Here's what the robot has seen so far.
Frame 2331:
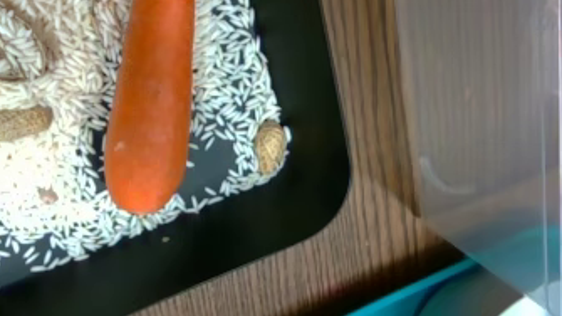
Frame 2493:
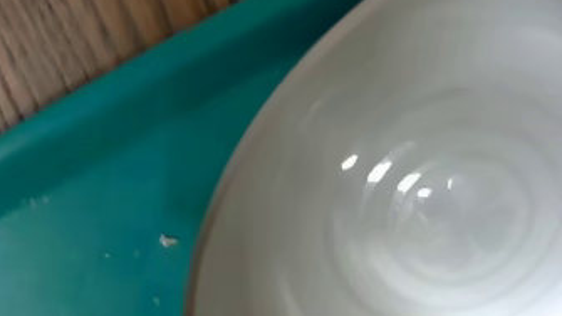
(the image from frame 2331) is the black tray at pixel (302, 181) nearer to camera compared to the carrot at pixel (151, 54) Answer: no
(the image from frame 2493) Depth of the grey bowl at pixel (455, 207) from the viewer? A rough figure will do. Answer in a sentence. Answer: Its depth is about 13 centimeters.
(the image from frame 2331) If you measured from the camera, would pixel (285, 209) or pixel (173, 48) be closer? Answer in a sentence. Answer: Pixel (173, 48) is closer to the camera.
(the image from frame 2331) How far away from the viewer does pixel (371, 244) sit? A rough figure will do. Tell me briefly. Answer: Roughly 29 centimeters from the viewpoint.
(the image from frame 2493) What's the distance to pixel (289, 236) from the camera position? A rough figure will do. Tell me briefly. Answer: Maybe 12 centimeters.
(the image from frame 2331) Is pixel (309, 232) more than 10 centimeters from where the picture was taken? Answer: yes
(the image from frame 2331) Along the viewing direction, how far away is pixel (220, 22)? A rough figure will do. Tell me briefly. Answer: 22 centimeters from the camera.
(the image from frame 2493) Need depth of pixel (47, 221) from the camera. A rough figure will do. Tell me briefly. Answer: Looks like 12 centimeters.
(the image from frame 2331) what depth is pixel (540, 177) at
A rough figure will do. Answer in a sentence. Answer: It's about 20 centimeters away.
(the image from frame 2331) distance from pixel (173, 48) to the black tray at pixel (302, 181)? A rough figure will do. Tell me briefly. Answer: Around 8 centimeters, point to point.
